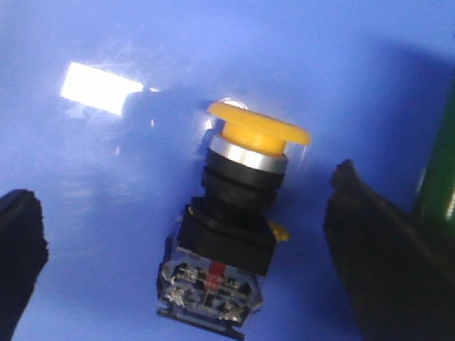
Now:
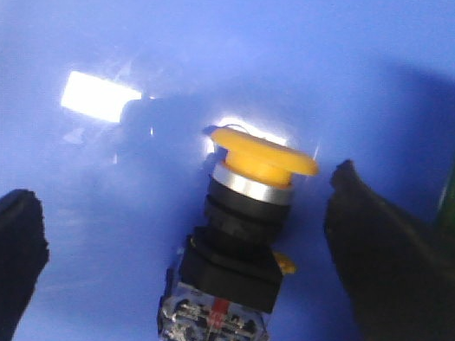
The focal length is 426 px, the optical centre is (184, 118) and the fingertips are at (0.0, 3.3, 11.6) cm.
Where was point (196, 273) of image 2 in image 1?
[194, 238]
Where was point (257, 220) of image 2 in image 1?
[252, 187]
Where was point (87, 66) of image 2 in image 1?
[87, 56]
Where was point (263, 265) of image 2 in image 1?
[257, 230]
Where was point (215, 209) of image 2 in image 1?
[212, 178]
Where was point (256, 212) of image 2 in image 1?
[252, 180]
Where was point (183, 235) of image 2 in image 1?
[181, 206]
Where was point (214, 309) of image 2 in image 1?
[211, 272]
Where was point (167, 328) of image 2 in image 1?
[166, 291]
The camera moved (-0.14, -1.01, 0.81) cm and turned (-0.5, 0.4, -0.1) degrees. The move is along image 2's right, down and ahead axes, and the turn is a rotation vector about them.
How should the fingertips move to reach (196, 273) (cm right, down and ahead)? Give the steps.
Match in image 1: (194, 238)
Lens distortion: small
Without the rotation = (194, 238) rotated by (0.5, -0.4, 0.1) degrees = (191, 234)
Parallax in y = 234 - 273 = -39 px
Pixels from centre = 234 - 118 = 116 px
Depth = (focal length * move down - pixels from centre * move ahead) / parallax = (426 * (-1.01) - 116 * 0.81) / (-39) = (-430.26 - 93.96) / (-39) = -524.22 / (-39) = 13.4 cm
Right of the camera = (x - centre x) * depth / focal length = (196 - 184) * 13.4 / 426 = 0.4 cm
Down from the camera = (y - centre y) * depth / focal length = (273 - 118) * 13.4 / 426 = 4.9 cm
From the fingertips = (right, down, depth) - fingertips = (0.4, 4.9, 13.4) - (0.0, 3.3, 11.6) = (0.4, 1.6, 1.8) cm
Between the fingers? no
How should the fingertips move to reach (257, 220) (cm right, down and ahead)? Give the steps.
Match in image 1: (252, 187)
Lens distortion: small
Without the rotation = (252, 187) rotated by (0.5, -0.4, 0.1) degrees = (249, 183)
Parallax in y = 183 - 220 = -37 px
Pixels from centre = 183 - 118 = 65 px
Depth = (focal length * move down - pixels from centre * move ahead) / parallax = (426 * (-1.01) - 65 * 0.81) / (-37) = (-430.26 - 52.65) / (-37) = -482.91 / (-37) = 13.1 cm
Right of the camera = (x - centre x) * depth / focal length = (257 - 184) * 13.1 / 426 = 2.2 cm
Down from the camera = (y - centre y) * depth / focal length = (220 - 118) * 13.1 / 426 = 3.1 cm
From the fingertips = (right, down, depth) - fingertips = (2.2, 3.1, 13.1) - (0.0, 3.3, 11.6) = (2.2, -0.2, 1.5) cm
Between the fingers? maybe
